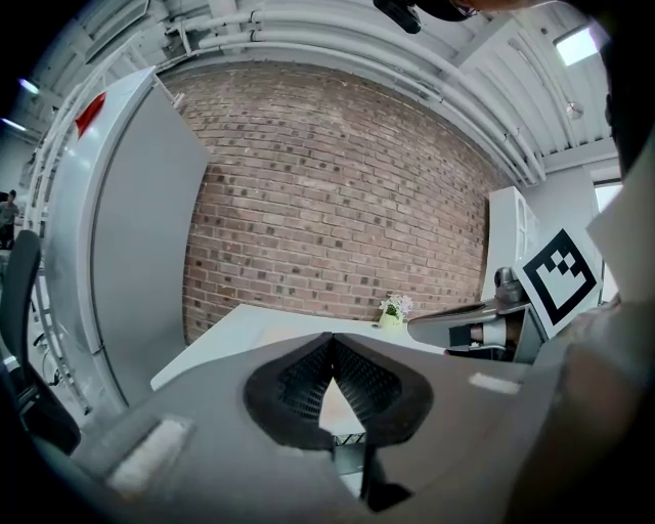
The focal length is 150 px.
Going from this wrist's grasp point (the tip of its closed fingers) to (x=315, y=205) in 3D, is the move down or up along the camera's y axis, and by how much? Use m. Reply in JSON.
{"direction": "up", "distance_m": 0.331}

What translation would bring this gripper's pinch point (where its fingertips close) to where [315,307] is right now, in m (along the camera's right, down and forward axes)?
(-0.070, 0.212, 0.694)

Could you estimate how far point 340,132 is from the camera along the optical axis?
77.6cm

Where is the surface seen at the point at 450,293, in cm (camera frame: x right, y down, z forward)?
(93.1, 26.4, 96.5)

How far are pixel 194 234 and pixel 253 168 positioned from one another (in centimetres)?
48.0

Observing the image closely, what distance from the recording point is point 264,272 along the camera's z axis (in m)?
0.753

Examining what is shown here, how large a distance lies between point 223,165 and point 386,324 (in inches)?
49.13

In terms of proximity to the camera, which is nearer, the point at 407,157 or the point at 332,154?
the point at 332,154

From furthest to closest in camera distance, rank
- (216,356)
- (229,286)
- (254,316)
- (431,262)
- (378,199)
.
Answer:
1. (431,262)
2. (378,199)
3. (229,286)
4. (254,316)
5. (216,356)

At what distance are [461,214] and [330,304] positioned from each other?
1194mm

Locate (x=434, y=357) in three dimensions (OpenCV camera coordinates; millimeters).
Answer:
(55, 51, 62)

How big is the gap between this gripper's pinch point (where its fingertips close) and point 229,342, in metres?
0.494

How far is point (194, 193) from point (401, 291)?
1263mm

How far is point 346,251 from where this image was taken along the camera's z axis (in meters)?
0.817

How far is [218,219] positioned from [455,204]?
1.587m

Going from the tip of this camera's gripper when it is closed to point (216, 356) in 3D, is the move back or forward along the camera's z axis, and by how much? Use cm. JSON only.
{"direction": "forward", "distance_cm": 22.2}

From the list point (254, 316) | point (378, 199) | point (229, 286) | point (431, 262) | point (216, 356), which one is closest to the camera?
point (216, 356)

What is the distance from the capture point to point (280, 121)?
28.14 inches

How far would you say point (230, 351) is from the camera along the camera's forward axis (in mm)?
374

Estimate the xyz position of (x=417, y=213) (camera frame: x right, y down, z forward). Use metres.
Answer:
(0.571, -0.287, 0.880)

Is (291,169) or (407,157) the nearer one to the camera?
(291,169)

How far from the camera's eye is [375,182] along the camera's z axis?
2.706 ft

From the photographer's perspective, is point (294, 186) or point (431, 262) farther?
point (431, 262)

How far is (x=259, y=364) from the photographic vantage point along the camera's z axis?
0.061m

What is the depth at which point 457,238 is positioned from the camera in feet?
3.132

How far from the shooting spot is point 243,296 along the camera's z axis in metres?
0.739

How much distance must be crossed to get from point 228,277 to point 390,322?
2.894ft
